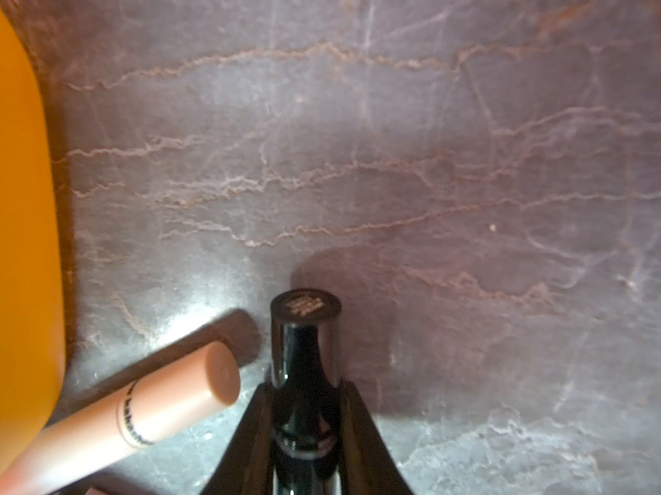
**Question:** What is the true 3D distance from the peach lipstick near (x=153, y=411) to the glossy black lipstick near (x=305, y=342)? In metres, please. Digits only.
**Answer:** 0.05

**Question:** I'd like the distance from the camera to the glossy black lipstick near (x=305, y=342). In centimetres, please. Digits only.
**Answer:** 7

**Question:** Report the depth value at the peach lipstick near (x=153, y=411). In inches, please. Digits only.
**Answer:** 3

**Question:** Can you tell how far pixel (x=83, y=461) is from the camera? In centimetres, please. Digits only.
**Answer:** 8

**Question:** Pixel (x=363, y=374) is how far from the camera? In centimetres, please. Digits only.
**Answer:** 10

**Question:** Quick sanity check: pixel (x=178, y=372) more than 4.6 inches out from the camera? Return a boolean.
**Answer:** false

